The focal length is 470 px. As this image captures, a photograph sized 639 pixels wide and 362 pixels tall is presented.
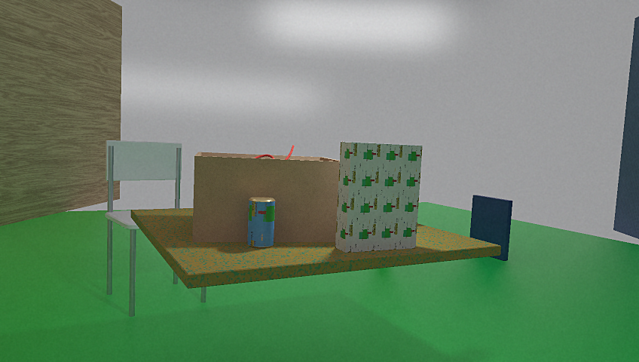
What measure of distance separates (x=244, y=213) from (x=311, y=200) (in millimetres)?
181

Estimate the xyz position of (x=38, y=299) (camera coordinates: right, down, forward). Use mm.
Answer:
(-1478, 623, 2491)

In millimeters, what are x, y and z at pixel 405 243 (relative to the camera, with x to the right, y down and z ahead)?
(226, 164, 1251)

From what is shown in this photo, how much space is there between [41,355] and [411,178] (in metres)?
1.646

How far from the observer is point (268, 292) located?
9.121 feet

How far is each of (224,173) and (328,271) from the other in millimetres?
371

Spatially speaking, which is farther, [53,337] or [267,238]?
[53,337]

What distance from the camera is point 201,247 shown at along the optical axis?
3.798ft

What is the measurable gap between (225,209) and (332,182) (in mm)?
292

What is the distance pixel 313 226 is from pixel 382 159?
26.3 cm

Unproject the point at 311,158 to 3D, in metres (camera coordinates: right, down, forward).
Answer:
(-0.026, -0.073, 1.556)

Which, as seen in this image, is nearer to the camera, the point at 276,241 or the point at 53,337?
the point at 276,241

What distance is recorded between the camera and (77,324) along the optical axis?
2198 mm

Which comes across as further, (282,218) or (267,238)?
(282,218)

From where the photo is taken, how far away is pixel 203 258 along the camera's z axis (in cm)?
105.9

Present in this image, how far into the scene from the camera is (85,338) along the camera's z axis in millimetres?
2059

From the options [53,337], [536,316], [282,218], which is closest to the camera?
[282,218]

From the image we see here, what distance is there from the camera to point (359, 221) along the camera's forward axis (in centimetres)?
118.5

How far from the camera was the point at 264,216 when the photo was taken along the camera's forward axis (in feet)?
3.839

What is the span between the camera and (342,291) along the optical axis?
287.5 centimetres

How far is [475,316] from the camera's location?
8.398 ft

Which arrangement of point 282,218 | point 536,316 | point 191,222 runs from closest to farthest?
1. point 282,218
2. point 191,222
3. point 536,316

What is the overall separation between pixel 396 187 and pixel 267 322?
1381mm
